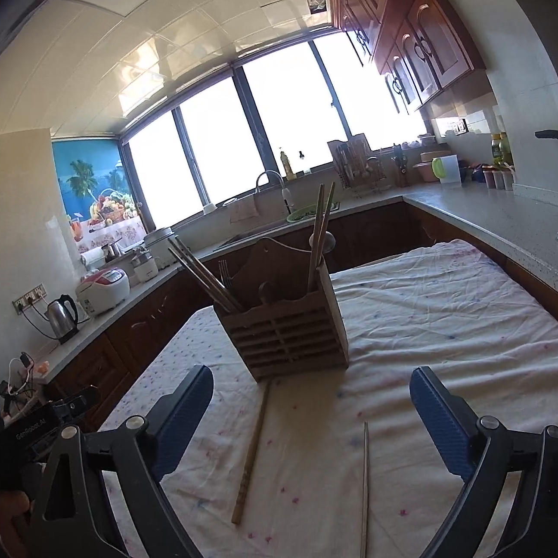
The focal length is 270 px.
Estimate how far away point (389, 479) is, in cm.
18.0
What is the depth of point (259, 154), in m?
1.88
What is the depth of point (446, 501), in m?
0.14
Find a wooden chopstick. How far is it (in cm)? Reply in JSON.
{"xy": [252, 450], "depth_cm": 25.2}
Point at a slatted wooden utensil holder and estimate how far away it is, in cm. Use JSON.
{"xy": [298, 333], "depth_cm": 32.7}
